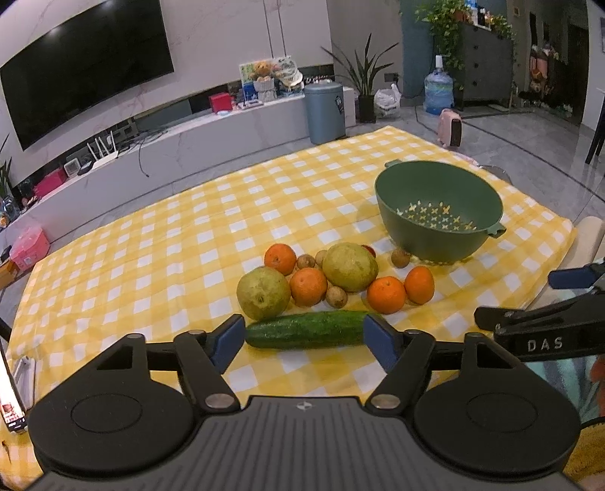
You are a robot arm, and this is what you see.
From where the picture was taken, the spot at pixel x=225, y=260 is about 435 millimetres away.
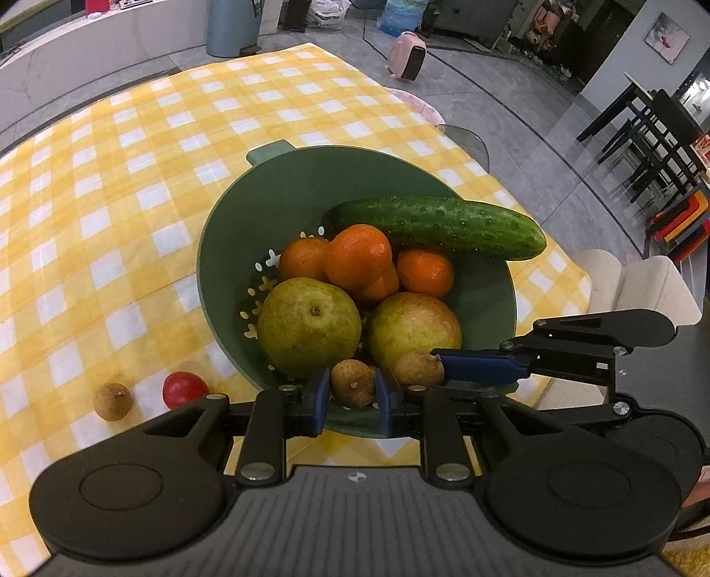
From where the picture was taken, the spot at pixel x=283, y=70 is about 409 millimetres away.
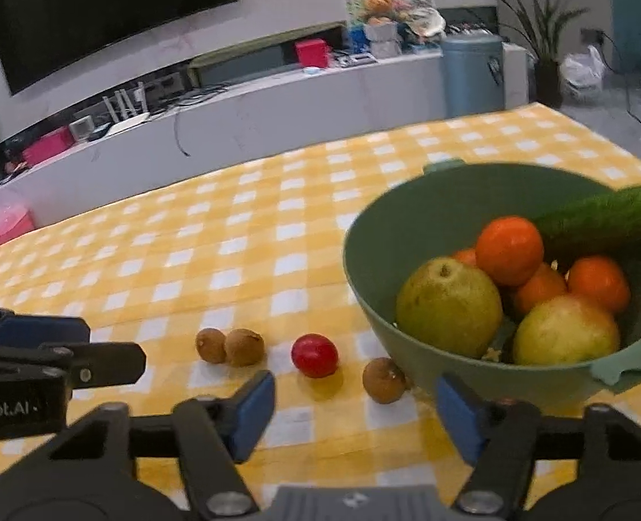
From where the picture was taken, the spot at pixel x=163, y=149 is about 1738 millimetres away.
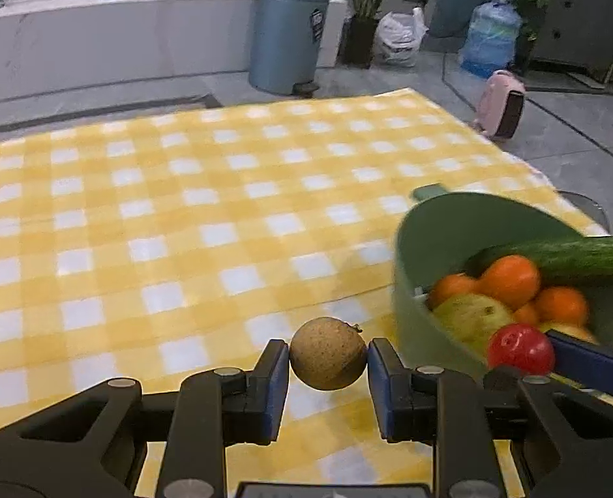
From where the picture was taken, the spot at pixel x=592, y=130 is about 2100 millimetres away.
